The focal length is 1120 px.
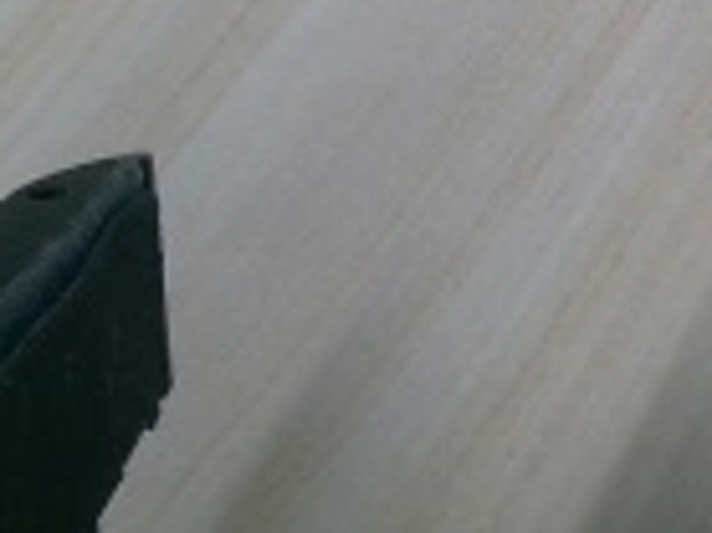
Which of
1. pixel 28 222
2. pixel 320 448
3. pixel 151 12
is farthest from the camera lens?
pixel 151 12

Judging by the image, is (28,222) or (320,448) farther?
(320,448)

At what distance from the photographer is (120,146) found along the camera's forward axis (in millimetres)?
143

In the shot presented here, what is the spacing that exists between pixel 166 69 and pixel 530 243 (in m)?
0.05

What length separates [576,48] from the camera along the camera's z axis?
0.479 feet

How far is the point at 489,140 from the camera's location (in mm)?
142

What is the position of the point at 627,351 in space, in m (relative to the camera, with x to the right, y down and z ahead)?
(0.032, 0.010, 0.131)

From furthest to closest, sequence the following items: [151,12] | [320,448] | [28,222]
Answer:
1. [151,12]
2. [320,448]
3. [28,222]

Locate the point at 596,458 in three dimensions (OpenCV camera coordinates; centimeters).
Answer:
(2.8, 2.2, 12.7)

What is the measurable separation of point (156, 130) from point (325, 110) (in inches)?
0.84

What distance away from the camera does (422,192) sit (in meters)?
0.14

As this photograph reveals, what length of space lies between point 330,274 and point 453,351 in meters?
0.02

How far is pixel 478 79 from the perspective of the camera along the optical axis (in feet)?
0.47

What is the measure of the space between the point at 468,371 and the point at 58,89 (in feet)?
0.21

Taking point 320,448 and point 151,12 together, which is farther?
point 151,12

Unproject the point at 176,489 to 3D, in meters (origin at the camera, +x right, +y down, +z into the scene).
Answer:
(-0.019, 0.024, 0.128)

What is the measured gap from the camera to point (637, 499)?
125mm

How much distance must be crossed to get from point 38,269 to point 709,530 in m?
0.08

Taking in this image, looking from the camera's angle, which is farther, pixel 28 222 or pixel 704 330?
pixel 704 330

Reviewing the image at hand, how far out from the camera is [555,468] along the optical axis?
0.13 metres

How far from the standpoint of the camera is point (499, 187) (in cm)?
13.9

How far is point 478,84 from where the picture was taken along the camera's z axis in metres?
0.14

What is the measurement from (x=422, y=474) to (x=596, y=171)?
4.4cm
